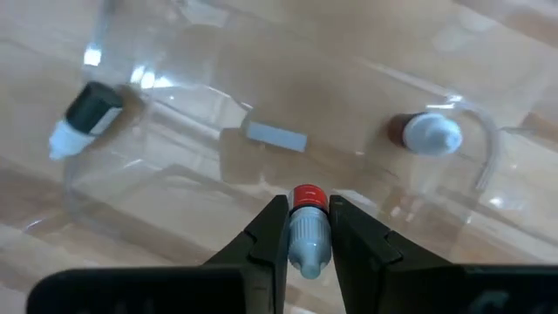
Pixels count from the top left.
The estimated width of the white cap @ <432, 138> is 1.6 cm.
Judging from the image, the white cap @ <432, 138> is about 2.3 cm long.
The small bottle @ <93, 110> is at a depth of 14.4 cm.
